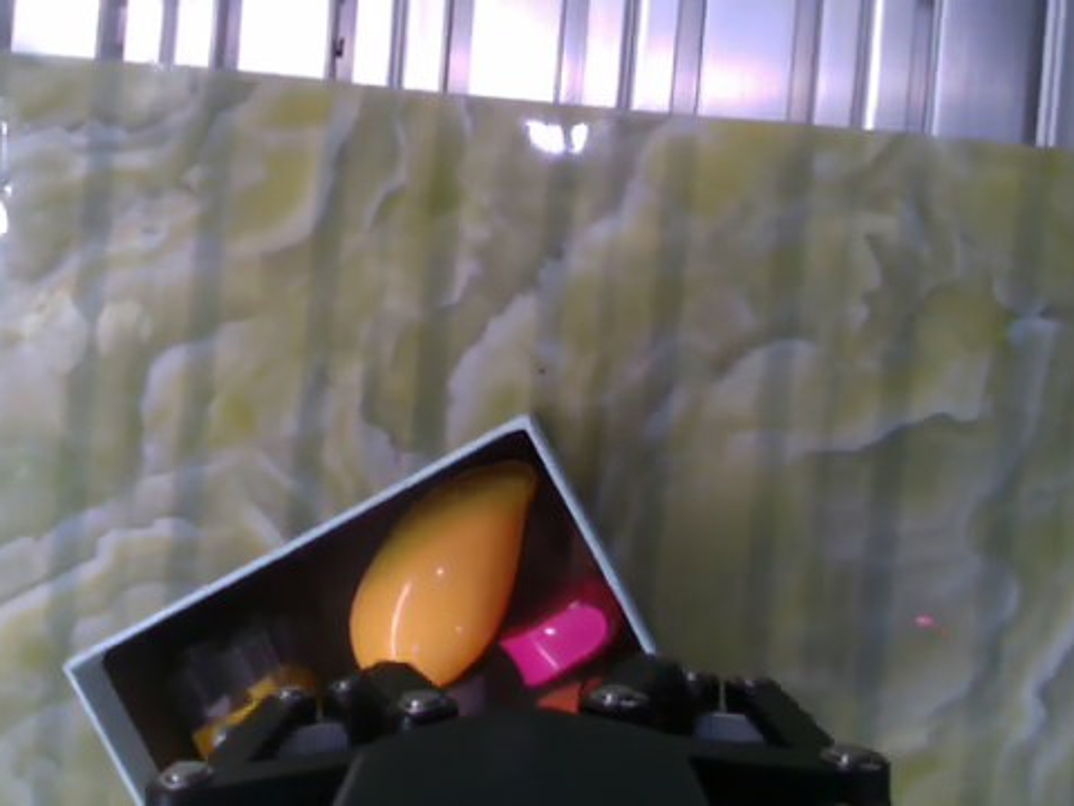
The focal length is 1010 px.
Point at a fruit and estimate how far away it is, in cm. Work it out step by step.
Location: (441, 572)
Edge pixels: (380, 547), (512, 582)
Size in pixels = sqrt((512 - 380)^2 + (582 - 547)^2) = 137 px
Real size ≈ 4.3 cm
Depth = focal length * real size / size in pixels = 1010 * 4.3 / 137 = 31.7 cm
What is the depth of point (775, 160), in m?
0.345
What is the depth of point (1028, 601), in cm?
34.6
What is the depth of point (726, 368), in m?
0.346
